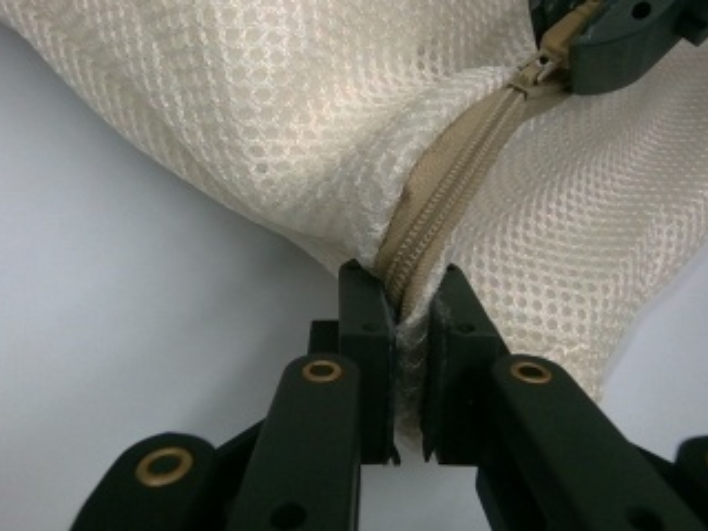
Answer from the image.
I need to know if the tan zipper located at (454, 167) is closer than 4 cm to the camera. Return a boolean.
False
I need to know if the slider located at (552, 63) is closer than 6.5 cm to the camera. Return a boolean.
False
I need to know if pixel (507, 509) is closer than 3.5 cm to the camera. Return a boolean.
False
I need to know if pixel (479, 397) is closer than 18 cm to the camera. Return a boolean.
True
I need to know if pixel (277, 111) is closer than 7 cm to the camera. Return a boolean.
False
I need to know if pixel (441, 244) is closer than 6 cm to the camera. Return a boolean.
False
